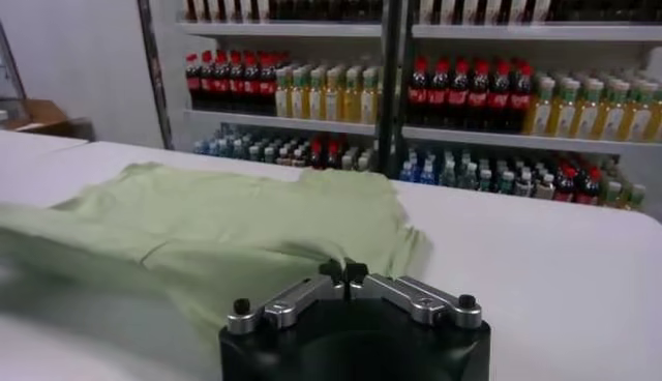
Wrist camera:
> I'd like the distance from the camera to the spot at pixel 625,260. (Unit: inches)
Maybe 17.5 inches.
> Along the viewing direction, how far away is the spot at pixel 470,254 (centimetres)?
The camera is 45.3 centimetres from the spot at pixel 470,254.
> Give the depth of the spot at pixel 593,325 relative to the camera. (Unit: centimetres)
The depth is 34.8 centimetres.
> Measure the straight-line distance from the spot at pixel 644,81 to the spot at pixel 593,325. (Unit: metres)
approx 1.175 metres
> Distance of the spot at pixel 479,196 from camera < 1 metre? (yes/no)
yes
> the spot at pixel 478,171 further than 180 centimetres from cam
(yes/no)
no
